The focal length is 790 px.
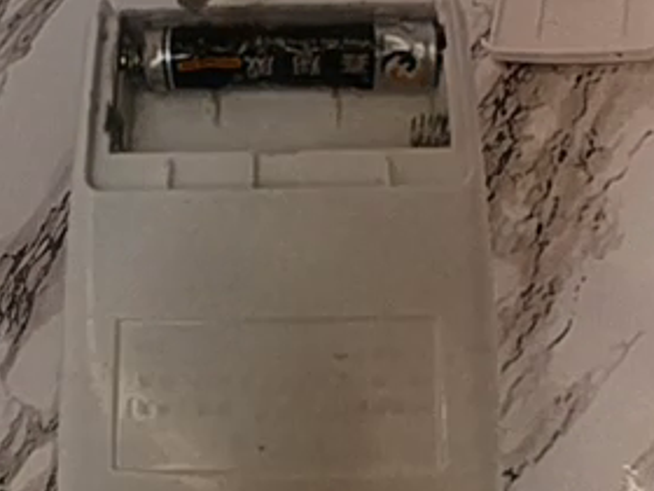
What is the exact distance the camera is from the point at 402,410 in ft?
0.293

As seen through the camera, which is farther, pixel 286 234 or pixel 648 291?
pixel 648 291

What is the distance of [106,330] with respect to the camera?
0.091 meters

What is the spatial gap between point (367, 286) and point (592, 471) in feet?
0.284

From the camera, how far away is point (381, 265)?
0.094m

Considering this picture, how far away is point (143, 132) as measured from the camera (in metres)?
0.106

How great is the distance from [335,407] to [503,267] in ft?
0.324

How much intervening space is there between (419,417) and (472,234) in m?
0.023

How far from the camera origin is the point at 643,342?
156 mm

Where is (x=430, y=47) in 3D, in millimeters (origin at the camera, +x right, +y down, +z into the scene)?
(15, -28, 109)

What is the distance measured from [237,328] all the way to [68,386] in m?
0.022

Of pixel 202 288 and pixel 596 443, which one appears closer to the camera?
pixel 202 288

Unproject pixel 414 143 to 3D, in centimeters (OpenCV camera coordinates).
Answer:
(1.2, -1.4, 10.8)

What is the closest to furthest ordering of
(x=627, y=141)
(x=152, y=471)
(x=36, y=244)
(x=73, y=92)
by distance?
(x=152, y=471), (x=627, y=141), (x=36, y=244), (x=73, y=92)

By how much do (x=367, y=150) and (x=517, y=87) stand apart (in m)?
0.110

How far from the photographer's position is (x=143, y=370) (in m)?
0.090

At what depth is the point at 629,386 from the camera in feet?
0.507

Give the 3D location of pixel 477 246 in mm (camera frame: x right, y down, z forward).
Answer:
(19, 0, 96)

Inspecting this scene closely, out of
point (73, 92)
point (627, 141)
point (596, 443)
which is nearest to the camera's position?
point (596, 443)

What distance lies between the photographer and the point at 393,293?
0.306 feet

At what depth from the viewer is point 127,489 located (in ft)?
0.282

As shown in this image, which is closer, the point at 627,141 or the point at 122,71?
the point at 122,71
